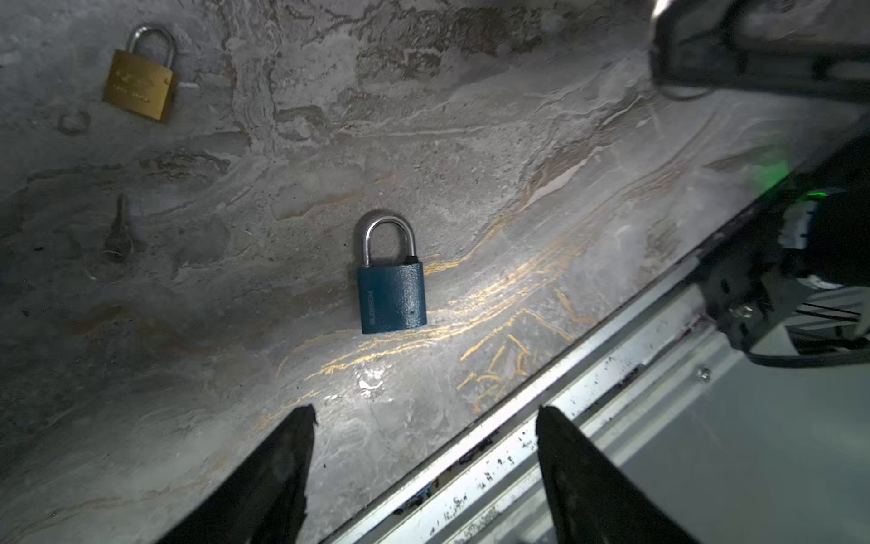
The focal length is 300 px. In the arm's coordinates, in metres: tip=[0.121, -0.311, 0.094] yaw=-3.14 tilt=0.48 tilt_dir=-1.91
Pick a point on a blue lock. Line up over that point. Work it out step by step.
Blue lock: at (391, 286)
Going straight down, the gripper lands at: (398, 342)
Gap right in the image ≈ -0.006 m
Gap up in the image ≈ 0.034 m
Image right, in the arm's axes = (cos(yaw), sin(yaw)) = (cos(-3.14), sin(-3.14)) = (-1.000, -0.002)
Image up, in the arm's axes = (-sin(yaw), cos(yaw)) = (0.002, -1.000)
Move = gap right · image right + gap up · image up = -0.006 · (-1.000, -0.002) + 0.034 · (0.002, -1.000) = (0.006, -0.034) m
Target = tip + move = (0.121, -0.311) + (0.006, -0.034) = (0.127, -0.345) m
Length of the move = √(0.006² + (-0.034)²) = 0.035 m
Lined up before the move (within 0.02 m)? 0.035 ≥ 0.02, so no
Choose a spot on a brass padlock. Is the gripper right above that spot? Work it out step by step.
Brass padlock: at (140, 85)
Going straight down, the gripper lands at: (398, 342)
Gap right in the image ≈ -0.125 m
Gap up in the image ≈ 0.126 m
Image right, in the arm's axes = (cos(yaw), sin(yaw)) = (cos(-3.14), sin(-3.14)) = (-1.000, -0.002)
Image up, in the arm's axes = (-sin(yaw), cos(yaw)) = (0.002, -1.000)
Move = gap right · image right + gap up · image up = -0.125 · (-1.000, -0.002) + 0.126 · (0.002, -1.000) = (0.125, -0.126) m
Target = tip + move = (0.121, -0.311) + (0.125, -0.126) = (0.246, -0.437) m
Length of the move = √(0.125² + (-0.126)²) = 0.177 m
Lined up (within 0.02 m)? 0.177 ≥ 0.02, so no
